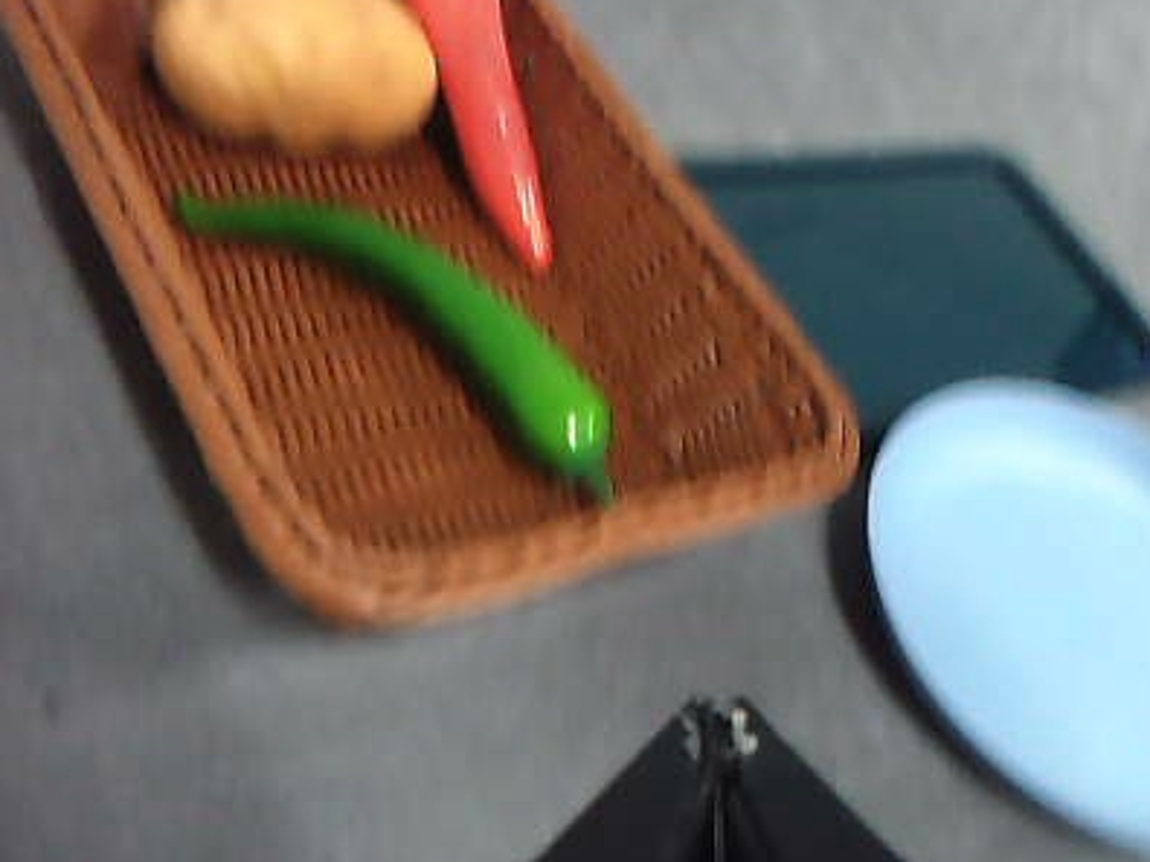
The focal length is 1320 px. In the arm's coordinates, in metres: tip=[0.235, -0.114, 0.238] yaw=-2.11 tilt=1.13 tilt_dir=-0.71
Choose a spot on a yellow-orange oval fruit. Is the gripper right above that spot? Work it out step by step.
Yellow-orange oval fruit: pixel (294, 50)
Spot straight below the gripper: below the picture
Error right in the picture ≈ -0.093 m
Error up in the picture ≈ 0.324 m
Picture right, in the arm's axes = (cos(yaw), sin(yaw)) = (cos(-2.11), sin(-2.11)) = (-0.513, -0.858)
Picture up, in the arm's axes = (-sin(yaw), cos(yaw)) = (0.858, -0.513)
Move = error right × picture right + error up × picture up = -0.093 × (-0.513, -0.858) + 0.324 × (0.858, -0.513) = (0.326, -0.086) m
Goal = tip + move = (0.235, -0.114) + (0.326, -0.086) = (0.561, -0.200) m
Length of the move = √(0.326² + (-0.086)²) = 0.337 m
Lined up (within 0.02 m)? 0.337 ≥ 0.02, so no
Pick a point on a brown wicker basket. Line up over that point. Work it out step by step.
Brown wicker basket: pixel (323, 433)
Spot straight below the gripper: below the picture
Error right in the picture ≈ -0.054 m
Error up in the picture ≈ 0.213 m
Picture right, in the arm's axes = (cos(yaw), sin(yaw)) = (cos(-2.11), sin(-2.11)) = (-0.513, -0.858)
Picture up, in the arm's axes = (-sin(yaw), cos(yaw)) = (0.858, -0.513)
Move = error right × picture right + error up × picture up = -0.054 × (-0.513, -0.858) + 0.213 × (0.858, -0.513) = (0.210, -0.063) m
Goal = tip + move = (0.235, -0.114) + (0.210, -0.063) = (0.445, -0.177) m
Length of the move = √(0.210² + (-0.063)²) = 0.219 m
Lined up before moving (within 0.02 m)? 0.219 ≥ 0.02, so no
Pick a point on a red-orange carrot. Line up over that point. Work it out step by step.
Red-orange carrot: pixel (471, 62)
Spot straight below the gripper: below the picture
Error right in the picture ≈ -0.038 m
Error up in the picture ≈ 0.361 m
Picture right, in the arm's axes = (cos(yaw), sin(yaw)) = (cos(-2.11), sin(-2.11)) = (-0.513, -0.858)
Picture up, in the arm's axes = (-sin(yaw), cos(yaw)) = (0.858, -0.513)
Move = error right × picture right + error up × picture up = -0.038 × (-0.513, -0.858) + 0.361 × (0.858, -0.513) = (0.329, -0.153) m
Goal = tip + move = (0.235, -0.114) + (0.329, -0.153) = (0.564, -0.267) m
Length of the move = √(0.329² + (-0.153)²) = 0.363 m
Lined up before moving (within 0.02 m)? 0.363 ≥ 0.02, so no
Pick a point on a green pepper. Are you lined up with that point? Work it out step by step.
Green pepper: pixel (428, 312)
Spot straight below the gripper: below the picture
Error right in the picture ≈ -0.032 m
Error up in the picture ≈ 0.257 m
Picture right, in the arm's axes = (cos(yaw), sin(yaw)) = (cos(-2.11), sin(-2.11)) = (-0.513, -0.858)
Picture up, in the arm's axes = (-sin(yaw), cos(yaw)) = (0.858, -0.513)
Move = error right × picture right + error up × picture up = -0.032 × (-0.513, -0.858) + 0.257 × (0.858, -0.513) = (0.237, -0.104) m
Goal = tip + move = (0.235, -0.114) + (0.237, -0.104) = (0.472, -0.218) m
Length of the move = √(0.237² + (-0.104)²) = 0.259 m
Lined up (within 0.02 m)? 0.259 ≥ 0.02, so no
